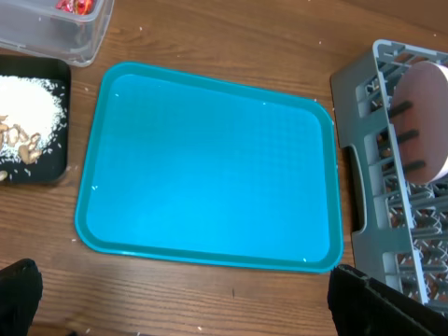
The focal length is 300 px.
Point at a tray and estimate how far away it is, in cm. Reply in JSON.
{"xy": [210, 180], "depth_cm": 47.9}
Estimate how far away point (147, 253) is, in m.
0.421
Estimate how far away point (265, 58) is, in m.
0.579
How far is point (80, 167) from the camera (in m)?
0.439
